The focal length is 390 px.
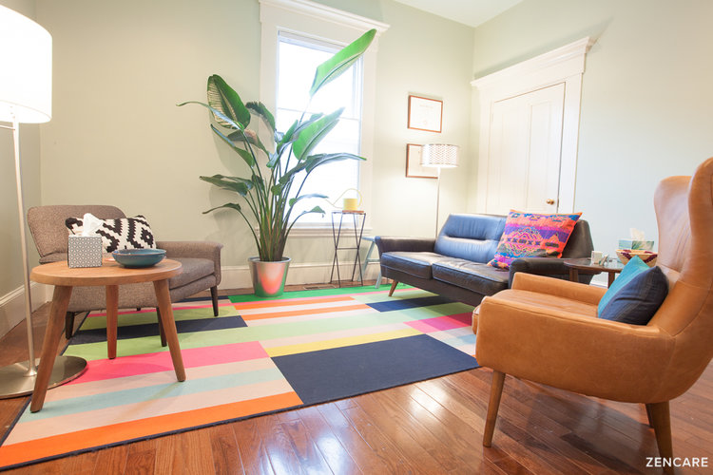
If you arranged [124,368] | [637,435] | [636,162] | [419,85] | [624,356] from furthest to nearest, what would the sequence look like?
[419,85] > [636,162] > [124,368] > [637,435] > [624,356]

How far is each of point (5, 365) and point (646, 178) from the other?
4.45 metres

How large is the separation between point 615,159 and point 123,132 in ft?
14.1

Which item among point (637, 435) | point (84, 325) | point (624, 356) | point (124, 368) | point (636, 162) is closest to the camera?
point (624, 356)

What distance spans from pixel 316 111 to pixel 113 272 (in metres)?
3.03

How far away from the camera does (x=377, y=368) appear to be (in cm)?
200

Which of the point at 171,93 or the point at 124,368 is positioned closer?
the point at 124,368

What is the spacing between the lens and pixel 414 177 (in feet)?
15.3

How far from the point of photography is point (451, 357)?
2172 mm

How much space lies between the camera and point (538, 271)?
231cm

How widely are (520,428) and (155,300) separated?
6.46 ft

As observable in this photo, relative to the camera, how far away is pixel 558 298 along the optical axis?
187 cm

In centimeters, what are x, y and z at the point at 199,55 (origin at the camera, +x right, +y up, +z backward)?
(-143, 165, -354)

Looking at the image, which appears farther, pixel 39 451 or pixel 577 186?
pixel 577 186

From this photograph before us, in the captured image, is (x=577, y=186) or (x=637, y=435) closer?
(x=637, y=435)

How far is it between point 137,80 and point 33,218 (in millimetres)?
1677

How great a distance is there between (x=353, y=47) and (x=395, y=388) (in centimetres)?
259

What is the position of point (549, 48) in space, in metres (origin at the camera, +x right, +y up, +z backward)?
(1.99, 1.95, -4.04)

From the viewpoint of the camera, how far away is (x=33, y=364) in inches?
70.1

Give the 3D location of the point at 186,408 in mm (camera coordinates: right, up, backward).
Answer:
(-673, -677, -1545)

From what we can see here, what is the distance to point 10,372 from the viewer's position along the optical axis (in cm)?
178

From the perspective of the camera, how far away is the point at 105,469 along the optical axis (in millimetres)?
1185

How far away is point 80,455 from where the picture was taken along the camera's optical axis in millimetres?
1253
